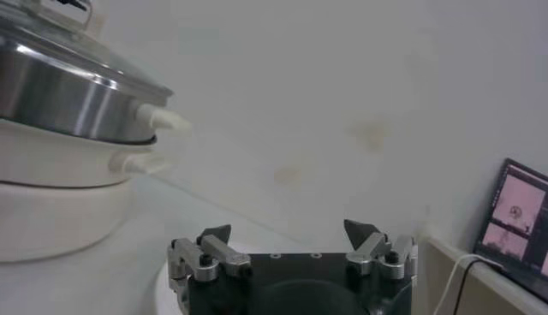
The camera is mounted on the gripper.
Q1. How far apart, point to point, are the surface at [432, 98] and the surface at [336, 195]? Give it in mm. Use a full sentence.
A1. Taking depth into account, the surface at [432, 98] and the surface at [336, 195] are 329 mm apart.

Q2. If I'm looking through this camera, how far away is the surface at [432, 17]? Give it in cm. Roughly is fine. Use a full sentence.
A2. The camera sees the surface at [432, 17] at a depth of 65 cm.

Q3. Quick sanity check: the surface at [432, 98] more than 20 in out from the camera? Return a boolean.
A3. True

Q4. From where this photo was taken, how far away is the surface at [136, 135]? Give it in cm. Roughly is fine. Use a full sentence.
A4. The surface at [136, 135] sits 33 cm from the camera.

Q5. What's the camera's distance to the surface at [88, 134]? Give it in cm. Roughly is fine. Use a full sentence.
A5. The distance from the camera to the surface at [88, 134] is 27 cm.

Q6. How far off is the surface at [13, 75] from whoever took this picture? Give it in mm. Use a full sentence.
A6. The depth of the surface at [13, 75] is 228 mm.

